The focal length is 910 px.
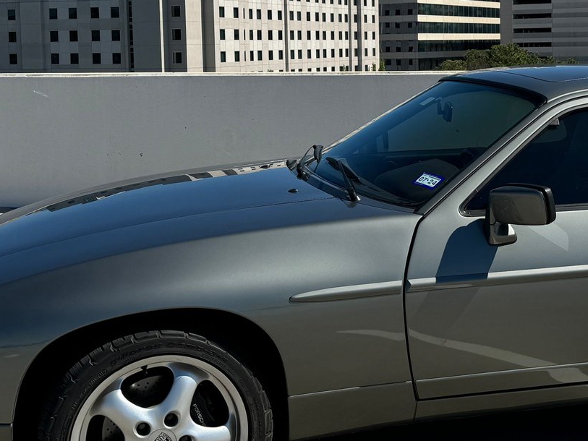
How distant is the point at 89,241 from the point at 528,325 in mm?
1472

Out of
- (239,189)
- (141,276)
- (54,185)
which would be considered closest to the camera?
(141,276)

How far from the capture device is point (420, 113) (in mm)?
3926

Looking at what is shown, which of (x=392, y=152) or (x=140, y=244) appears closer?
(x=140, y=244)

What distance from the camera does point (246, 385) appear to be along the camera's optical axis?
2.93 metres

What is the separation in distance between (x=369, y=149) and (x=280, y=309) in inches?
43.2

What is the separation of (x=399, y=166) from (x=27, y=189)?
647 cm

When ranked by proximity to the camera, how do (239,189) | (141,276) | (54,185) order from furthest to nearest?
(54,185)
(239,189)
(141,276)

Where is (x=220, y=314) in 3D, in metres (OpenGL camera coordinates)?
(-0.22, -0.28, -2.93)

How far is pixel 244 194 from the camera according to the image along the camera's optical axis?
345 centimetres

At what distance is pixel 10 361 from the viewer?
285cm

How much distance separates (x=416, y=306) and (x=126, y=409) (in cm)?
94

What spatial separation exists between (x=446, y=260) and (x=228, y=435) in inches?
34.2

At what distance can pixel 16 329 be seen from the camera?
2.85m

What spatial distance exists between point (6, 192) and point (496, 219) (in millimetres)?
7323

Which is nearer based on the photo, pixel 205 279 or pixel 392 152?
pixel 205 279

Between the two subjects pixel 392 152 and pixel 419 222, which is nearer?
pixel 419 222

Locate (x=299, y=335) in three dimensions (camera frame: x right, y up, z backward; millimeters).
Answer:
(25, -353, -2943)

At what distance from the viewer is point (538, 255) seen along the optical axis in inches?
119

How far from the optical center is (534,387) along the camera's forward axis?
3141mm

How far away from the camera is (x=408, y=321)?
9.80 feet

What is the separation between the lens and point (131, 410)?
9.55 ft

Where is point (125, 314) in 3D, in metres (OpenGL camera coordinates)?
(-0.49, -0.27, -2.84)
